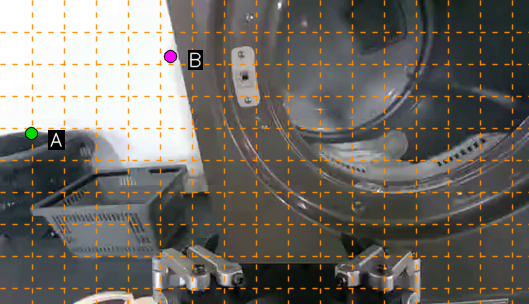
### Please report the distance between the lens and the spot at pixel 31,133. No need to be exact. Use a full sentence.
The picture puts the spot at pixel 31,133 at a depth of 79 cm.

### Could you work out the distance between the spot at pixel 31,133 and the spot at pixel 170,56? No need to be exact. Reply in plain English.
Straight-line distance, the spot at pixel 31,133 to the spot at pixel 170,56: 49 cm.

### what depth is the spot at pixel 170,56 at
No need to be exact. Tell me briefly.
The spot at pixel 170,56 sits 71 cm from the camera.

